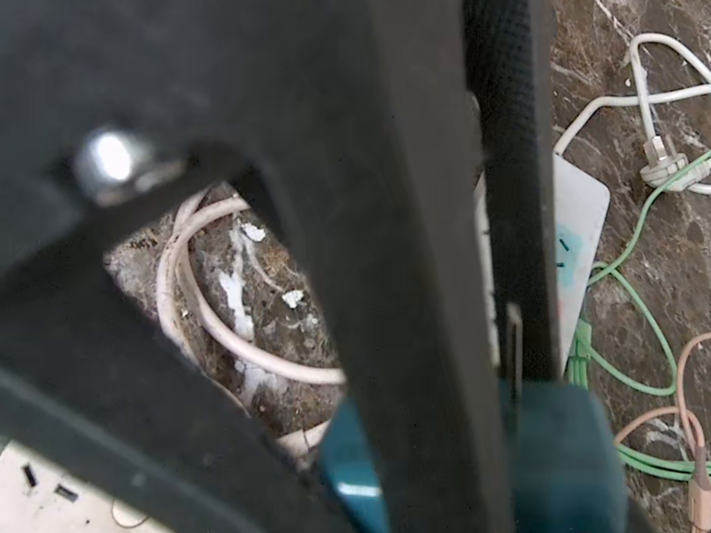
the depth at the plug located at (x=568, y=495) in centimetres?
7.2

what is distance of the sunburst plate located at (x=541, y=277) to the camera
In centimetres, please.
not found

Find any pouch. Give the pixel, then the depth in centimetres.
no pouch in view

